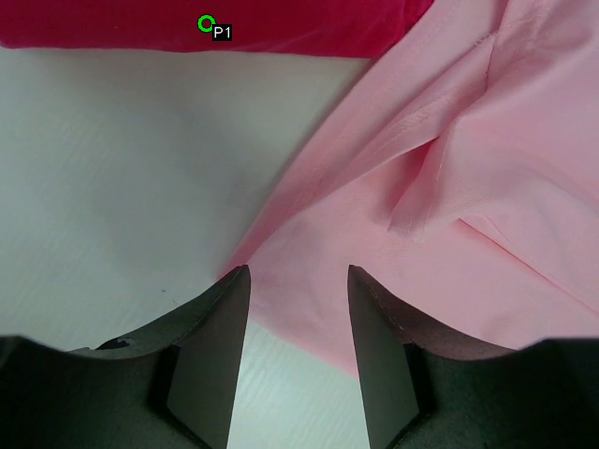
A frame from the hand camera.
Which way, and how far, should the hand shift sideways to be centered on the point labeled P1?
Left by 3.3 centimetres.
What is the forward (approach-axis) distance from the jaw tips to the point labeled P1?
6.2 centimetres.
